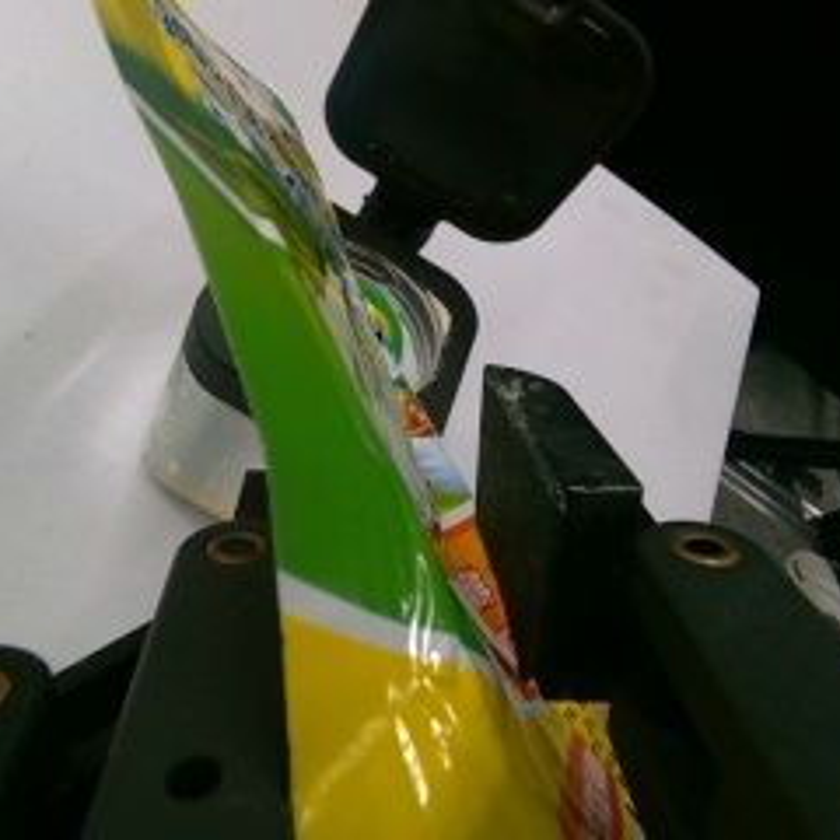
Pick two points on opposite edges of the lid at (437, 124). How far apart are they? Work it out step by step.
Physical size: about 8.1 cm
Opposite edges: (330, 124), (628, 124)
Apparent size = 628 - 330 = 298 px
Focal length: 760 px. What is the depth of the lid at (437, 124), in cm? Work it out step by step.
Depth = focal length * physical size / apparent size = 760 * 8.1 / 298 = 20.7 cm
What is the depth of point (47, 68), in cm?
32.0
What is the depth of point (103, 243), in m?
0.290
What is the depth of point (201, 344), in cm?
19.3
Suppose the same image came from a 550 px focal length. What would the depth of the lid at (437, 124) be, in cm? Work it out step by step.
Depth = focal length * physical size / apparent size = 550 * 8.1 / 298 = 14.9 cm
